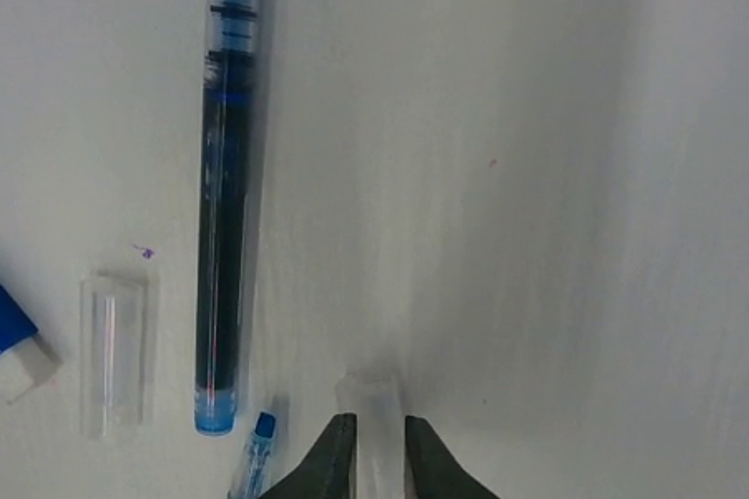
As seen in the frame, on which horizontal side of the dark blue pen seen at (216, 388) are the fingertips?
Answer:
Right.
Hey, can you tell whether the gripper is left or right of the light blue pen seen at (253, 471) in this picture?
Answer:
Right.
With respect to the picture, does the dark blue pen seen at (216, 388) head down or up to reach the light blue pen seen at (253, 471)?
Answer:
Down.
